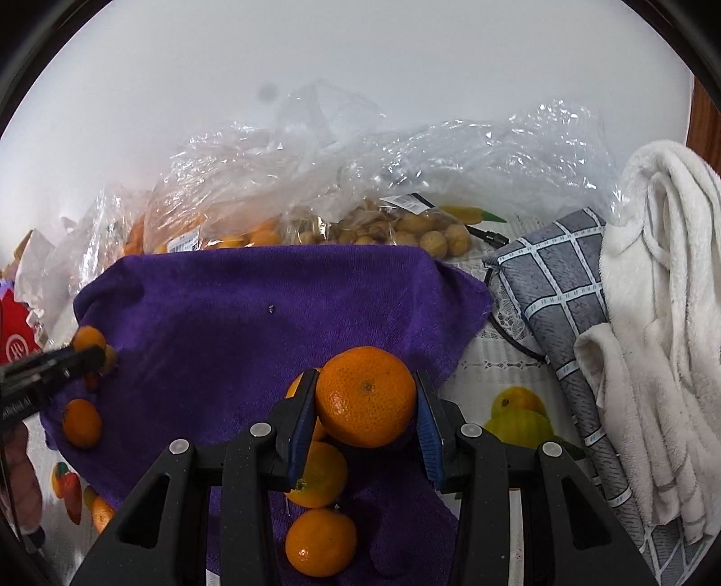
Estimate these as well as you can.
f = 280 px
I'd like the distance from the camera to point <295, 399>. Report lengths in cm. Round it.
Depth: 9 centimeters.
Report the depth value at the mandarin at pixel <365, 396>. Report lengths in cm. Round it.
The camera is 9 centimeters from the mandarin at pixel <365, 396>.
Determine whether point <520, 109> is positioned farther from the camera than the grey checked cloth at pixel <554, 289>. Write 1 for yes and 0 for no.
1
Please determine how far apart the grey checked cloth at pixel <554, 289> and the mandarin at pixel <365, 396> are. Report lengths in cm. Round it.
About 14 centimeters, straight-line.
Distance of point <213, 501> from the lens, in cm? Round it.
It's 11 centimeters away.
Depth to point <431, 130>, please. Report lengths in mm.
146 millimeters, roughly.
